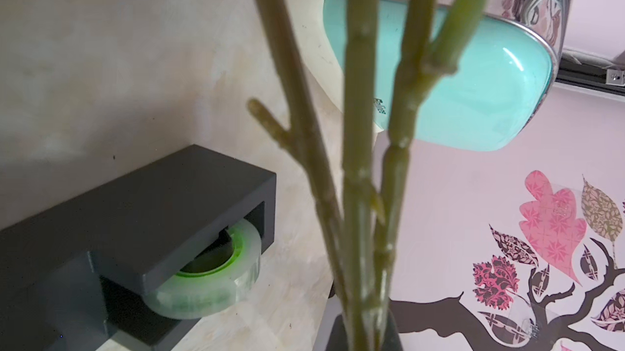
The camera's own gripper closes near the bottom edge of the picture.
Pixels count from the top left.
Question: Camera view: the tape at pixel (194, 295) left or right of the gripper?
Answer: Left.

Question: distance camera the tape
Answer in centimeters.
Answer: 12.5cm.

